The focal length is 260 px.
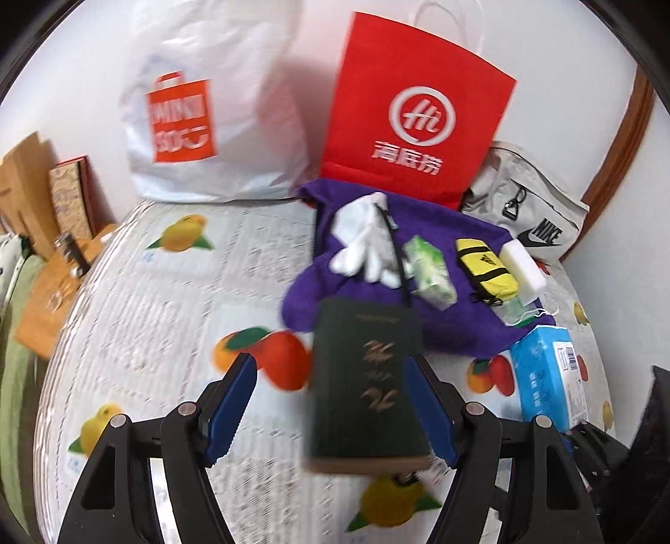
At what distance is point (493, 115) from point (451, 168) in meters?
0.108

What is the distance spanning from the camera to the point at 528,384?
219mm

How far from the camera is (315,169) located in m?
0.359

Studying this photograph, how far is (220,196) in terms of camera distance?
0.924 feet

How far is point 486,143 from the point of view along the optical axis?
27.0 centimetres

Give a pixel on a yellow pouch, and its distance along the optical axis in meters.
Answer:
(485,270), 0.291 meters

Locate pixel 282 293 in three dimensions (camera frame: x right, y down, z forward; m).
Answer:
(-0.048, 0.002, 0.248)

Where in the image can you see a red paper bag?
(414, 109)

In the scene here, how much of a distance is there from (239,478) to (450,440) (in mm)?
161

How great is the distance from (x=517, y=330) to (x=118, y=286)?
0.451 metres

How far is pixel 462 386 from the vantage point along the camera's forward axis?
226 mm

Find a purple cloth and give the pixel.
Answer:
[452, 330]

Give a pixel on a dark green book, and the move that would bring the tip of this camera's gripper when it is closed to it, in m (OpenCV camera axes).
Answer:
(369, 384), offset (0.023, 0.023, 0.019)

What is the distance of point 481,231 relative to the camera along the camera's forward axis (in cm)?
37.0

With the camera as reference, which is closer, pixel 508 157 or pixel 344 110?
pixel 344 110

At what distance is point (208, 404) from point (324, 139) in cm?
37.0

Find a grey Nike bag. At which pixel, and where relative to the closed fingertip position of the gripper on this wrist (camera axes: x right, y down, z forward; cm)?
[532,218], offset (35.8, -16.4, 21.0)

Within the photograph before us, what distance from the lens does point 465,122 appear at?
25.2 cm

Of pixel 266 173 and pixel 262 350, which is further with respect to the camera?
pixel 266 173

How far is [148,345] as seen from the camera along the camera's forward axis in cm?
18.6

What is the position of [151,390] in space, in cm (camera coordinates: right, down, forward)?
(-14.9, 8.3, 16.5)

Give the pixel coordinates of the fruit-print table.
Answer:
(138,301)
